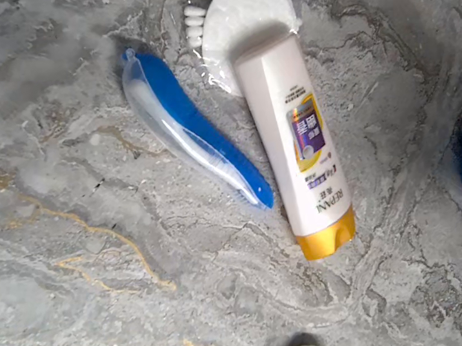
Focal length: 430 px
The width of the white bottle @ column 273, row 78 is 37 mm.
In the real world, the longest dimension of the white bottle @ column 273, row 78 is about 118 mm.
